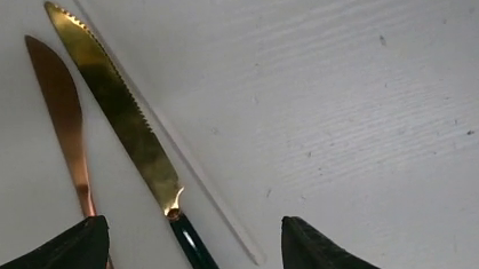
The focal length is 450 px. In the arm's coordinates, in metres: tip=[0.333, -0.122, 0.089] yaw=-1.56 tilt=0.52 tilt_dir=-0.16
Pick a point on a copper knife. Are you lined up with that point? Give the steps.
Copper knife: at (74, 159)
Spot straight below the gripper: (182, 151)
Offset right in the image ≈ -0.052 m
Offset up in the image ≈ -0.002 m
Image right, in the arm's axes = (cos(yaw), sin(yaw)) = (cos(-1.56), sin(-1.56)) = (0.011, -1.000)
Image up, in the arm's axes = (-sin(yaw), cos(yaw)) = (1.000, 0.011)
Move = offset right · image right + offset up · image up = -0.052 · (0.011, -1.000) + (-0.002) · (1.000, 0.011) = (-0.003, 0.052) m
New position = tip + move = (0.333, -0.122) + (-0.003, 0.052) = (0.330, -0.070) m
Length of the move = √((-0.003)² + 0.052²) = 0.052 m
Lined up (within 0.02 m)? 0.052 ≥ 0.02, so no
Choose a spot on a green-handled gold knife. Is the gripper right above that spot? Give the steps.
Green-handled gold knife: at (127, 125)
Spot straight below the gripper: (182, 151)
Offset right in the image ≈ -0.026 m
Offset up in the image ≈ 0.014 m
Image right, in the arm's axes = (cos(yaw), sin(yaw)) = (cos(-1.56), sin(-1.56)) = (0.011, -1.000)
Image up, in the arm's axes = (-sin(yaw), cos(yaw)) = (1.000, 0.011)
Move = offset right · image right + offset up · image up = -0.026 · (0.011, -1.000) + 0.014 · (1.000, 0.011) = (0.014, 0.026) m
New position = tip + move = (0.333, -0.122) + (0.014, 0.026) = (0.347, -0.096) m
Length of the move = √(0.014² + 0.026²) = 0.030 m
Lined up (within 0.02 m)? 0.030 ≥ 0.02, so no
